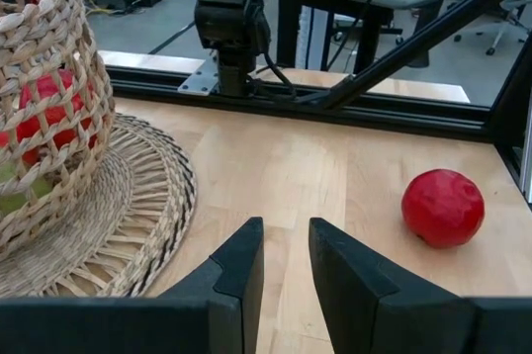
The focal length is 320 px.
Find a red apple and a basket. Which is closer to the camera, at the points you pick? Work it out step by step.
Red apple: pixel (443, 201), depth ≈ 26.2 cm
Basket: pixel (21, 50), depth ≈ 18.1 cm
Compare the depths: 18.1 < 26.2
Answer: basket
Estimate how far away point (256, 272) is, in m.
0.081
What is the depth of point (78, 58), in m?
0.239
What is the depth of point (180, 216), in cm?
30.9
